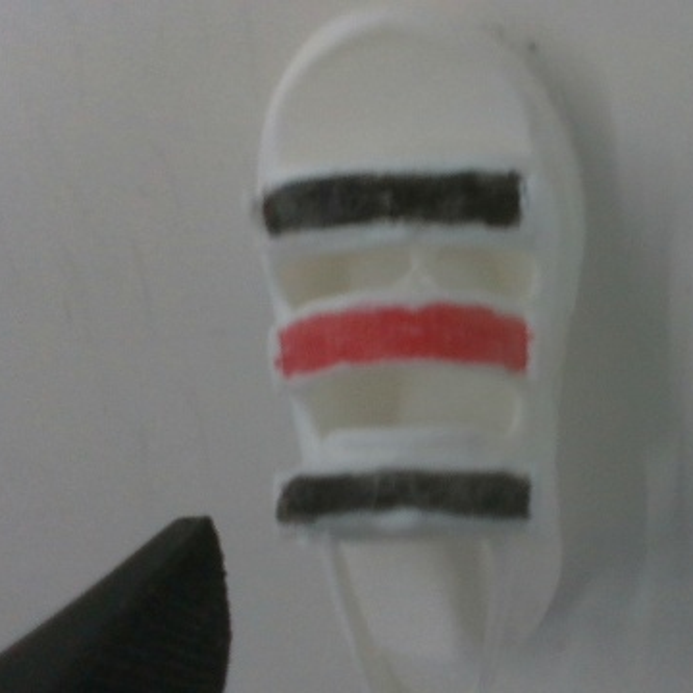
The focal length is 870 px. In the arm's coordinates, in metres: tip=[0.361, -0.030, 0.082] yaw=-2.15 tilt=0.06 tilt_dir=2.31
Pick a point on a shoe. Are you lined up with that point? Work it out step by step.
Shoe: at (407, 366)
Going straight down, the gripper lands at: (499, 496)
Offset right in the picture ≈ -0.014 m
Offset up in the picture ≈ 0.020 m
Picture right, in the arm's axes = (cos(yaw), sin(yaw)) = (cos(-2.15), sin(-2.15)) = (-0.547, -0.837)
Picture up, in the arm's axes = (-sin(yaw), cos(yaw)) = (0.837, -0.547)
Move = offset right · picture right + offset up · picture up = -0.014 · (-0.547, -0.837) + 0.020 · (0.837, -0.547) = (0.024, 0.001) m
Goal = tip + move = (0.361, -0.030) + (0.024, 0.001) = (0.385, -0.029) m
Distance to move = √(0.024² + 0.001²) = 0.024 m
Lined up (within 0.02 m)? 0.024 ≥ 0.02, so no
